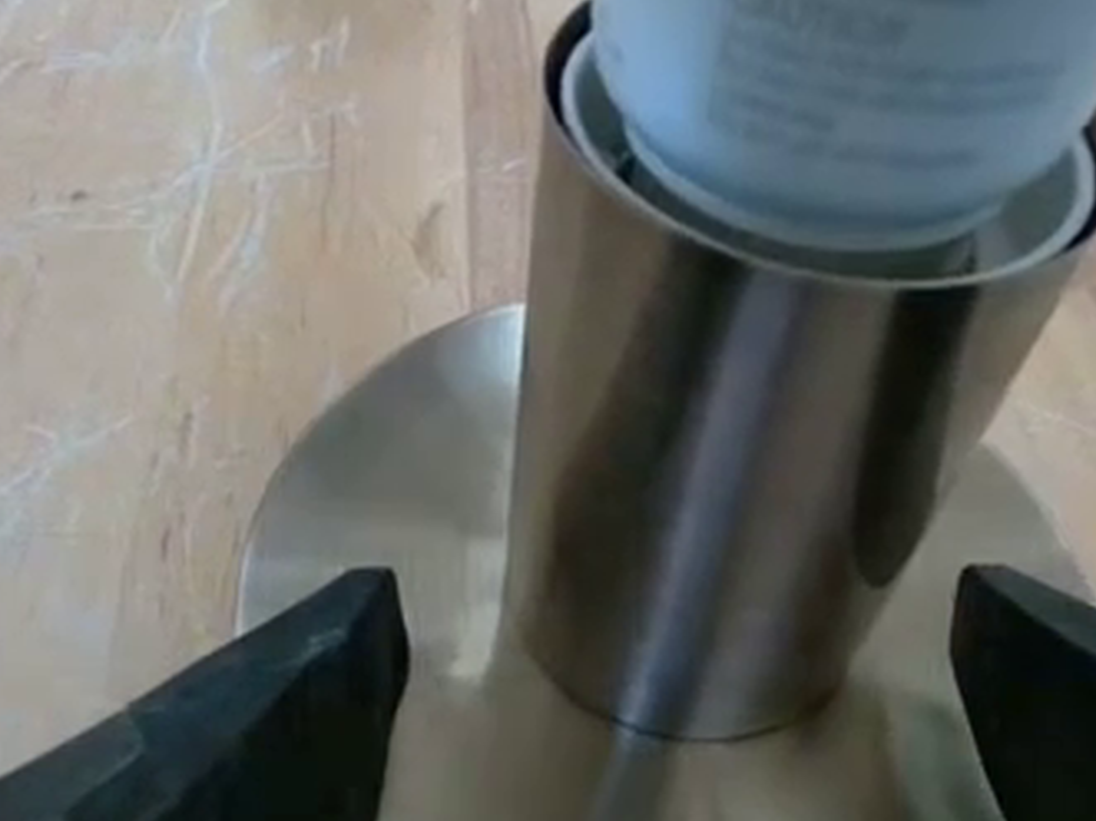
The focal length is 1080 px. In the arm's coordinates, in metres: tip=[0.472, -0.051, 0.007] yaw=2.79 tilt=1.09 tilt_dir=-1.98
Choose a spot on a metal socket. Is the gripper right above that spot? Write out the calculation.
Metal socket: pixel (763, 491)
Where the gripper would land: (677, 643)
Error right in the picture ≈ 0.003 m
Error up in the picture ≈ 0.000 m
Picture right, in the arm's axes = (cos(yaw), sin(yaw)) = (cos(2.79), sin(2.79)) = (-0.939, 0.344)
Picture up, in the arm's axes = (-sin(yaw), cos(yaw)) = (-0.344, -0.939)
Move = error right · picture right + error up · picture up = 0.003 · (-0.939, 0.344) + 0.000 · (-0.344, -0.939) = (-0.003, 0.001) m
New position = tip + move = (0.472, -0.051) + (-0.003, 0.001) = (0.469, -0.050) m
Length of the move = √((-0.003)² + 0.001²) = 0.003 m
Lined up (within 0.02 m)? 0.003 < 0.02, so yes
